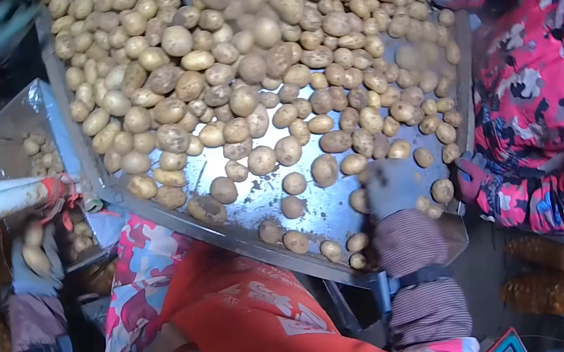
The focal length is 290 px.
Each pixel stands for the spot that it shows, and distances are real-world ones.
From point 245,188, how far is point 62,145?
1.246 ft

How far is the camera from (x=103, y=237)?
1.541 ft

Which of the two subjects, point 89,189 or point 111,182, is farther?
point 111,182

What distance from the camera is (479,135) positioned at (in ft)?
1.832

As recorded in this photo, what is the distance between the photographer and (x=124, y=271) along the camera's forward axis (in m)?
0.482

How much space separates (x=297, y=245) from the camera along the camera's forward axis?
1.734 ft

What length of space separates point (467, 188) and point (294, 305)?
431mm

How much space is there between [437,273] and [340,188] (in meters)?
0.265

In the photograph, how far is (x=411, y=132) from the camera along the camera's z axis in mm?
606

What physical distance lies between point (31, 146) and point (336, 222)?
82.3 centimetres

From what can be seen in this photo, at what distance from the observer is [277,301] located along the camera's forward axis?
375 mm

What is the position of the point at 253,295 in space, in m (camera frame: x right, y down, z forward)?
(-0.036, 0.165, 0.372)

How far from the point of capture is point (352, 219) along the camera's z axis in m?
0.586

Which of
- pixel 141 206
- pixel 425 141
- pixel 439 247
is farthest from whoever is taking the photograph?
pixel 425 141

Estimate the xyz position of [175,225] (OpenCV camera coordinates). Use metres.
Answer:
(-0.184, 0.089, 0.473)

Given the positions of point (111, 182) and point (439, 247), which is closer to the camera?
point (439, 247)

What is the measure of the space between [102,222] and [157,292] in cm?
19.2

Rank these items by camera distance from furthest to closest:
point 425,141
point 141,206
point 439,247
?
1. point 425,141
2. point 141,206
3. point 439,247

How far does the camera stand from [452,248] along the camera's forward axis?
0.756 meters

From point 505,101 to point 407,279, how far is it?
15.79 inches

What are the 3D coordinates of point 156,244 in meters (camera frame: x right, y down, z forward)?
(-0.223, 0.127, 0.476)

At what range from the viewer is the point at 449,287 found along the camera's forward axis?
0.349 metres
